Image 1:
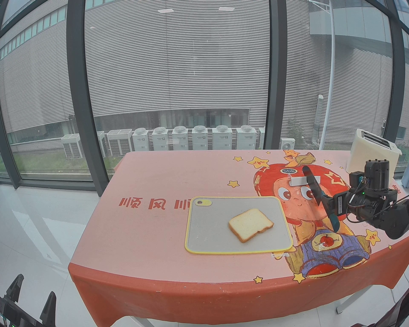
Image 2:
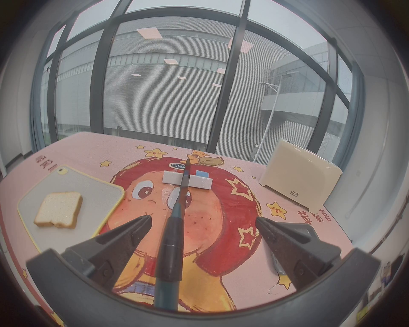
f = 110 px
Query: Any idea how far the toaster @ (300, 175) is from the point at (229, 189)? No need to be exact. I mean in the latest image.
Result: 21cm
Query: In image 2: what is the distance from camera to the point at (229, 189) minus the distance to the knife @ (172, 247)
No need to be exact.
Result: 20cm
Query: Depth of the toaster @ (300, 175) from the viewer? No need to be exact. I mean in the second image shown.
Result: 25cm
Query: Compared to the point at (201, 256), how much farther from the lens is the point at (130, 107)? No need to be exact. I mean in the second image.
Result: 90cm
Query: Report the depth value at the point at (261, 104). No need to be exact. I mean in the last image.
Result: 100cm
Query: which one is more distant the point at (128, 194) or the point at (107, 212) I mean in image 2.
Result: the point at (128, 194)
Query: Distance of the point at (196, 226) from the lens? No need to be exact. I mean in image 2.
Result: 17cm
